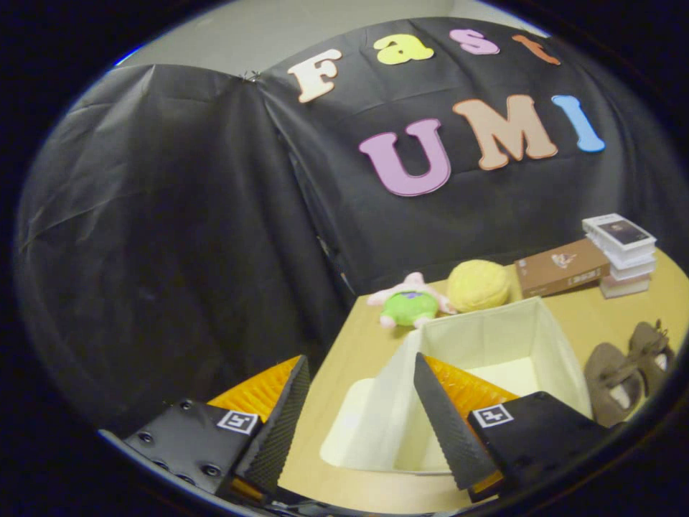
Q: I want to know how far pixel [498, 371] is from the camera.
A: Roughly 29.9 centimetres.
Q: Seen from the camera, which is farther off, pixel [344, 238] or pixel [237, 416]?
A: Pixel [344, 238] is deeper.
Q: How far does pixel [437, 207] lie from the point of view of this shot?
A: Somewhere near 82.4 centimetres.
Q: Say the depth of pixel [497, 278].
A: Roughly 45.6 centimetres from the viewpoint.
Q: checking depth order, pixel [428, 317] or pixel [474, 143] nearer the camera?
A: pixel [428, 317]
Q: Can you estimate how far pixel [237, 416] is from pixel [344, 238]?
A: Around 97.2 centimetres, point to point.
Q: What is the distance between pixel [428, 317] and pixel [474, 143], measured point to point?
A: The distance is about 71.2 centimetres.
